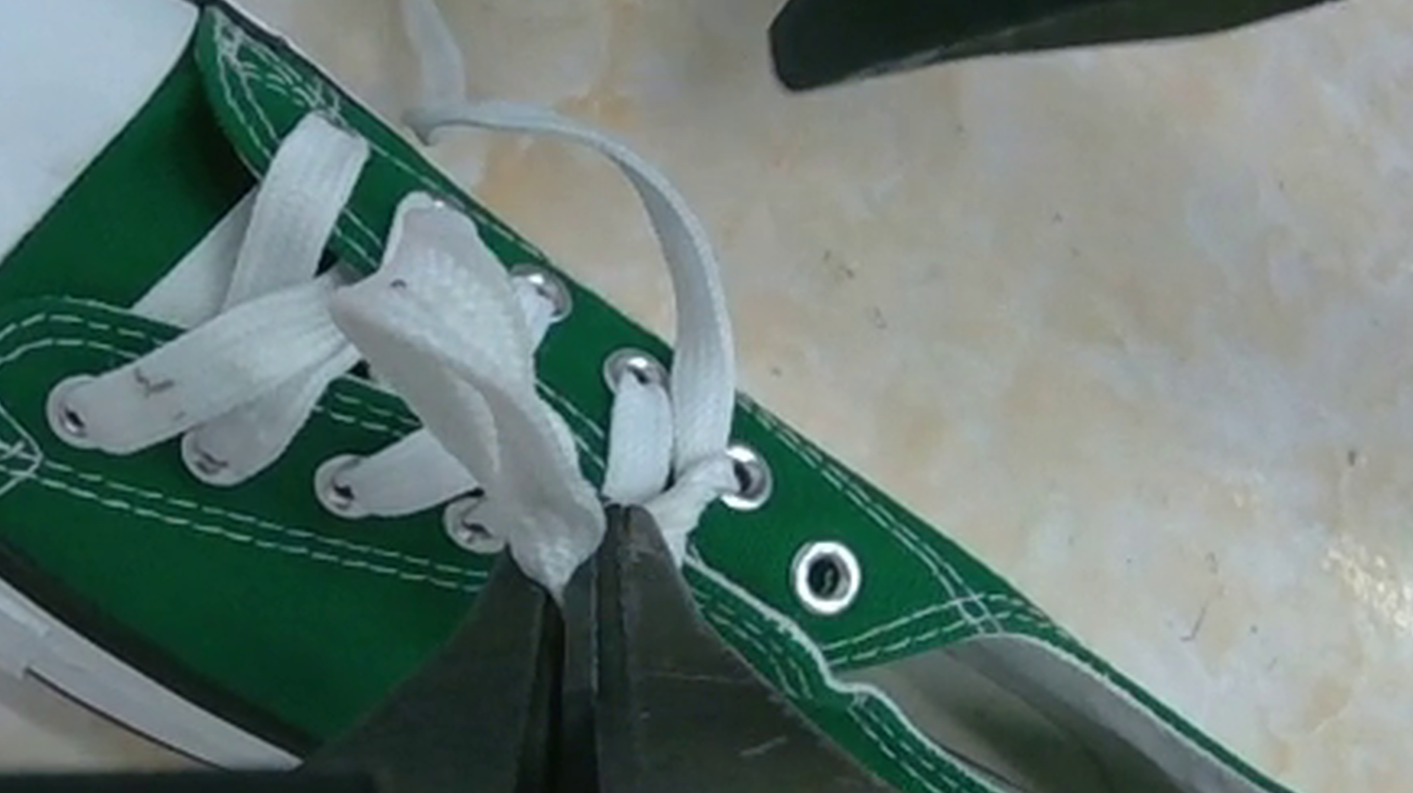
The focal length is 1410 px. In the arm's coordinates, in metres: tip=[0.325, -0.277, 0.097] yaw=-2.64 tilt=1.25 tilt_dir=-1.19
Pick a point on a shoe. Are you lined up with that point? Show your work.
Shoe: pixel (157, 362)
Spot straight below the gripper: (410, 656)
Error right in the image ≈ -0.044 m
Error up in the image ≈ 0.023 m
Image right, in the arm's axes = (cos(yaw), sin(yaw)) = (cos(-2.64), sin(-2.64)) = (-0.877, -0.481)
Image up, in the arm's axes = (-sin(yaw), cos(yaw)) = (0.481, -0.877)
Move = error right · image right + error up · image up = -0.044 · (-0.877, -0.481) + 0.023 · (0.481, -0.877) = (0.050, 0.001) m
Target = tip + move = (0.325, -0.277) + (0.050, 0.001) = (0.375, -0.276) m
Length of the move = √(0.050² + 0.001²) = 0.050 m
Lined up (within 0.02 m)? 0.050 ≥ 0.02, so no
